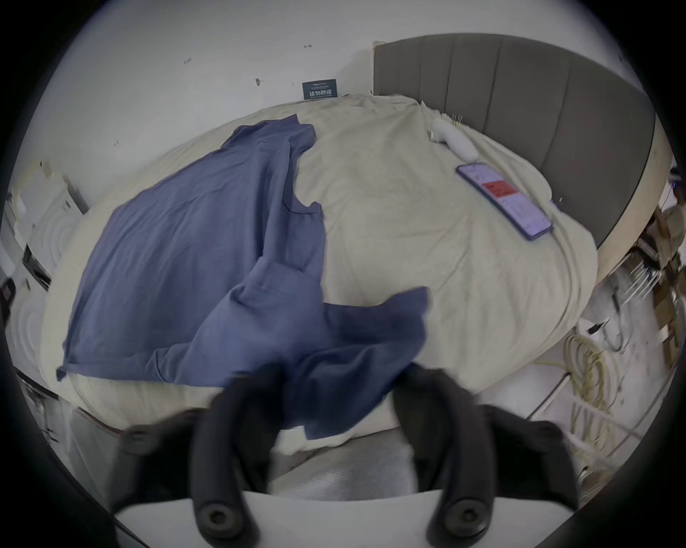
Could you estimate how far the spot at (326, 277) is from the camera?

Approx. 17.3 cm

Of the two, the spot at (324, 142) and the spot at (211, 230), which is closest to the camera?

The spot at (211, 230)

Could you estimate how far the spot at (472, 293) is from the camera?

Approx. 15.5 cm

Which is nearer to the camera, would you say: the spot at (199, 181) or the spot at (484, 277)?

The spot at (484, 277)

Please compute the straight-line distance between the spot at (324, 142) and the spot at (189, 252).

Approx. 29.1 cm

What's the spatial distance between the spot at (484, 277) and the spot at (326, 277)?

Approx. 14.7 cm

